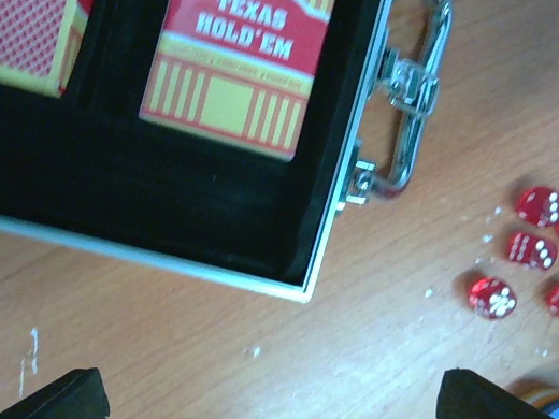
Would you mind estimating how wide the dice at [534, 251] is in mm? The real-world width of the dice at [534, 251] is close to 14 mm.
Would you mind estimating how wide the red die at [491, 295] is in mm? The red die at [491, 295] is roughly 19 mm across.
